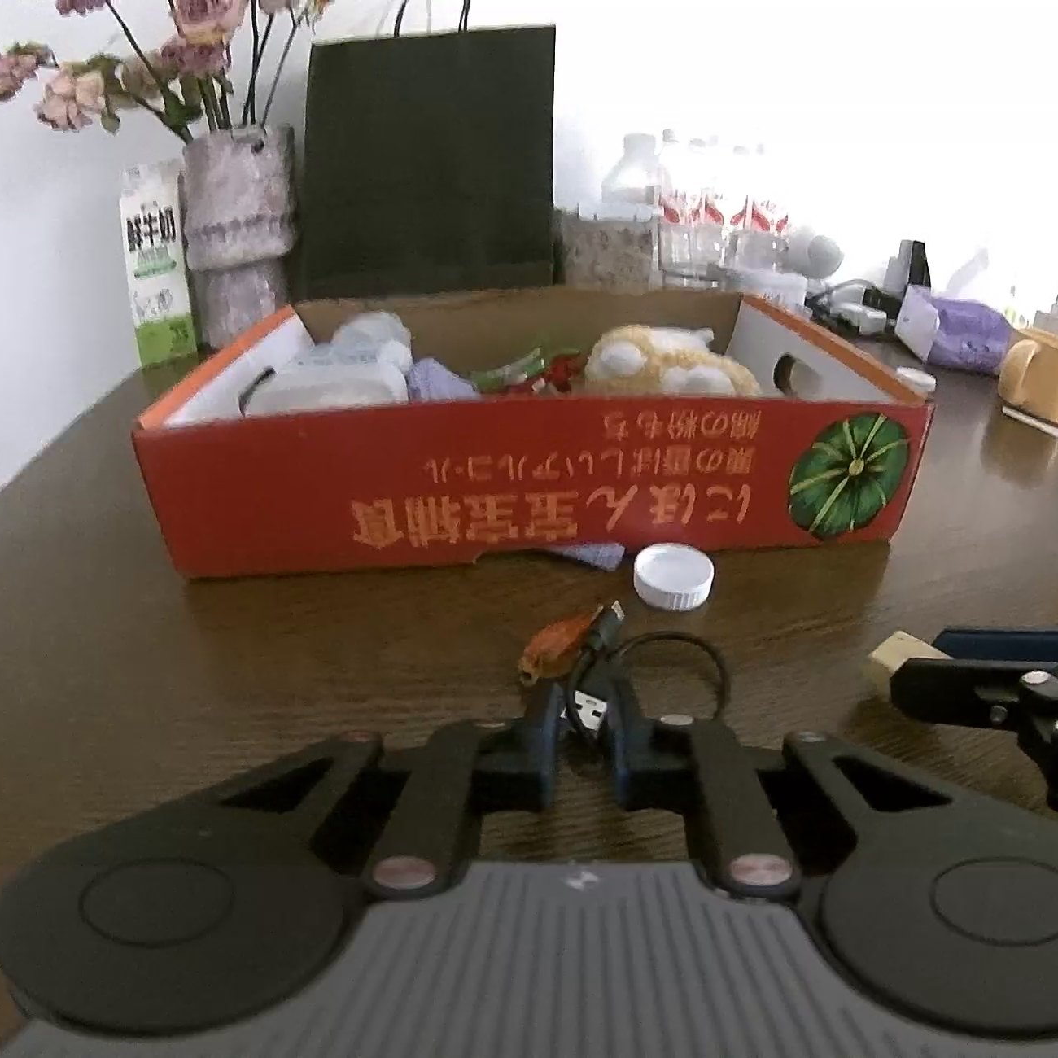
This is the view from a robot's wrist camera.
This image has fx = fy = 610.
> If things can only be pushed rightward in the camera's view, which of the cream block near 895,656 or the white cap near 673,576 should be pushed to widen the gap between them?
the cream block
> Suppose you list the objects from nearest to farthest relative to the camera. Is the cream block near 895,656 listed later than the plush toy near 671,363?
no
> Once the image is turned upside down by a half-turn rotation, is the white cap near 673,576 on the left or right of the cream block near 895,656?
right
